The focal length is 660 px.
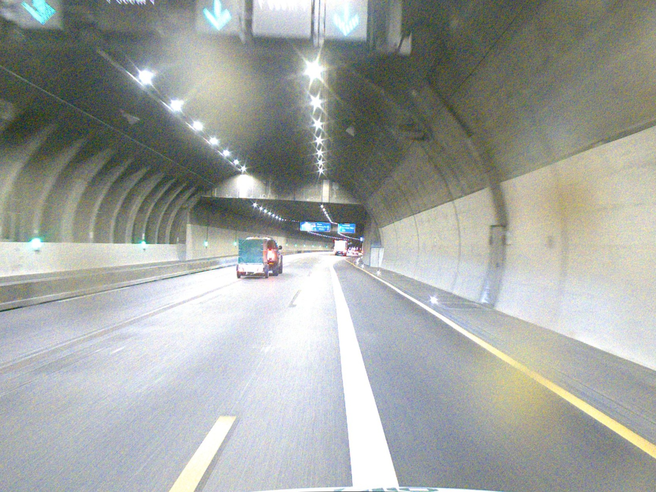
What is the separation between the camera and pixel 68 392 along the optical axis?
699 cm

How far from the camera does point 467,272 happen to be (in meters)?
20.8

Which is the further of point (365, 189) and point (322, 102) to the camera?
point (365, 189)

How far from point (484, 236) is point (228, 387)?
12655 millimetres

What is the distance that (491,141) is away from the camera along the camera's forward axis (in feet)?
49.4

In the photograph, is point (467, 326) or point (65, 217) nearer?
point (467, 326)

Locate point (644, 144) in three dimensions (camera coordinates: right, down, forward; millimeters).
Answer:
(4239, -1299, 8728)

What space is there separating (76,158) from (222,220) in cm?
4213

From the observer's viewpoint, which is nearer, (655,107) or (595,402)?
(595,402)

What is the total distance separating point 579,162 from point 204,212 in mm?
54297

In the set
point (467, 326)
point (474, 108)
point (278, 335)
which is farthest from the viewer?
point (474, 108)

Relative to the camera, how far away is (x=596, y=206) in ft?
35.3

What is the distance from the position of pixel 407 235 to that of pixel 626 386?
29.3 m

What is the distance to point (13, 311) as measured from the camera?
1496cm

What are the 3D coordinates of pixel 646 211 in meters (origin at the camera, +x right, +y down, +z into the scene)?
(4.41, -0.46, 9.04)

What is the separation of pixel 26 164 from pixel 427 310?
1719 cm

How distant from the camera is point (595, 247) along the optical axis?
1088cm

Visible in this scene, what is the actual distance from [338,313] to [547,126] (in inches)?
263

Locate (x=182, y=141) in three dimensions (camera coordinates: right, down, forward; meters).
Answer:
(-8.19, -5.60, 37.48)

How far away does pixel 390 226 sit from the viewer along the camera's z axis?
44695 millimetres

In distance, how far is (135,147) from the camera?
3372 cm

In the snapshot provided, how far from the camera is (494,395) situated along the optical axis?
7.15m

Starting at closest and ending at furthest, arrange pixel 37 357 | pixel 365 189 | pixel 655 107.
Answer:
pixel 655 107
pixel 37 357
pixel 365 189
